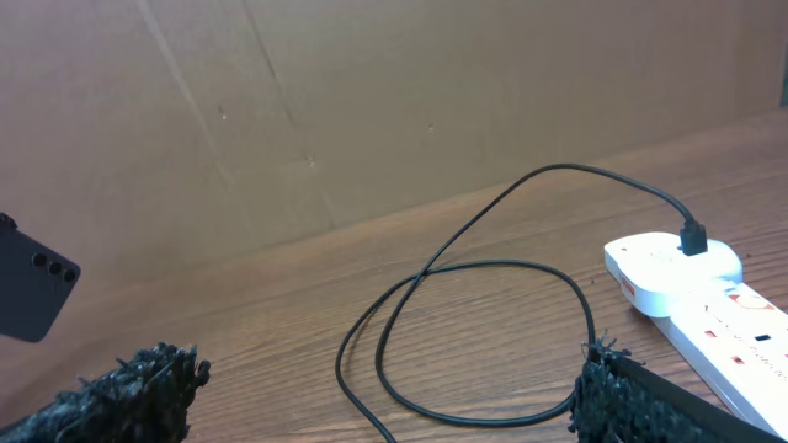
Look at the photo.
The distance from the fingertips to the phone is 40.1 centimeters.
